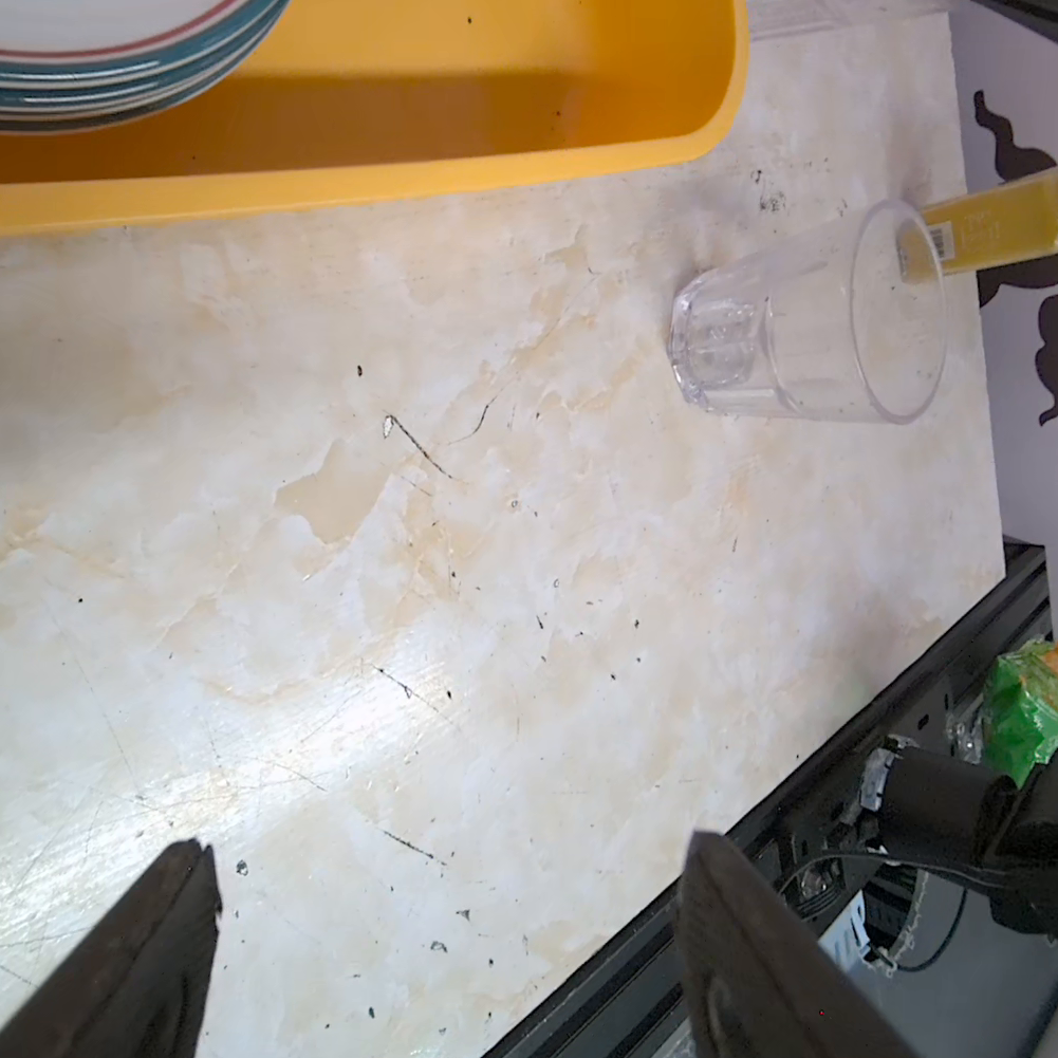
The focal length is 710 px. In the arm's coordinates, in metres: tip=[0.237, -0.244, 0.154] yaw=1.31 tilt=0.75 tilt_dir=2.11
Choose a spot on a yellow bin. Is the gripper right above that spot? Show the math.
Yellow bin: pixel (509, 38)
Going straight down, the gripper lands at: (171, 675)
Offset right in the picture ≈ 0.125 m
Offset up in the picture ≈ 0.224 m
Picture right, in the arm's axes = (cos(yaw), sin(yaw)) = (cos(1.31), sin(1.31)) = (0.258, 0.966)
Picture up, in the arm's axes = (-sin(yaw), cos(yaw)) = (-0.966, 0.258)
Move = offset right · picture right + offset up · picture up = 0.125 · (0.258, 0.966) + 0.224 · (-0.966, 0.258) = (-0.184, 0.179) m
New position = tip + move = (0.237, -0.244) + (-0.184, 0.179) = (0.053, -0.065) m
Distance to move = √((-0.184)² + 0.179²) = 0.257 m
Lined up (within 0.02 m)? 0.257 ≥ 0.02, so no
